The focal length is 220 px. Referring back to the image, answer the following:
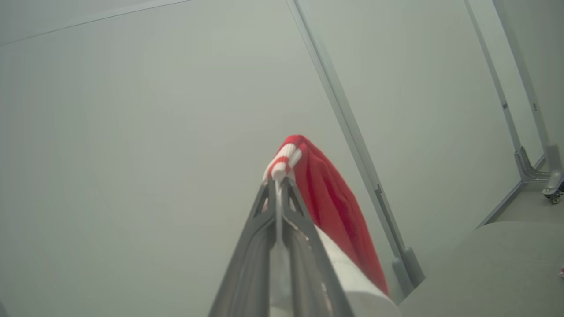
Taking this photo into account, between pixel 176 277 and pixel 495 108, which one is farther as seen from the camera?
pixel 495 108

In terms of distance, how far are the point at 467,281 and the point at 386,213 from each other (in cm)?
37.0

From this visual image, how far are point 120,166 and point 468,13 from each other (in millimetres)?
1558

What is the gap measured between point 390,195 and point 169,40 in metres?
0.832

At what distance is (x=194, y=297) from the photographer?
50.9 cm

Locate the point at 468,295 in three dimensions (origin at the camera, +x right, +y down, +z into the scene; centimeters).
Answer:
(33.3, 25.3, 36.7)

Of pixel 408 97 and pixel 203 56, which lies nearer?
pixel 203 56

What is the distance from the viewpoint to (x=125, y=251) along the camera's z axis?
466 mm

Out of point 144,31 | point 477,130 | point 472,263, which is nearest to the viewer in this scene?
point 472,263

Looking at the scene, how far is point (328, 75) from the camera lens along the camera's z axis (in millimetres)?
714

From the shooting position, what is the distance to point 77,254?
1.415 ft

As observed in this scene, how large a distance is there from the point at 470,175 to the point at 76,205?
134.6cm

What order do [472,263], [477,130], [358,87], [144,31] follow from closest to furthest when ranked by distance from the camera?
1. [472,263]
2. [144,31]
3. [358,87]
4. [477,130]

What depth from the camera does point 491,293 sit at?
0.350m

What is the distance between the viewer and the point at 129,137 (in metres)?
0.492

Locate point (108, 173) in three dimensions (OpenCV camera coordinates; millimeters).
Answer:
(-376, 44, 467)

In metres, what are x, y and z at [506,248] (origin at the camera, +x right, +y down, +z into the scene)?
(0.460, 0.194, 0.419)

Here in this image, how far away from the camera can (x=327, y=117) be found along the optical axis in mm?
697

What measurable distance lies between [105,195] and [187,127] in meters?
0.229

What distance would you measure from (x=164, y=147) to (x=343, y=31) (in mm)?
687

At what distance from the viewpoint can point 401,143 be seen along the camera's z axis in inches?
31.87

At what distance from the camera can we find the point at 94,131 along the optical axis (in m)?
0.466
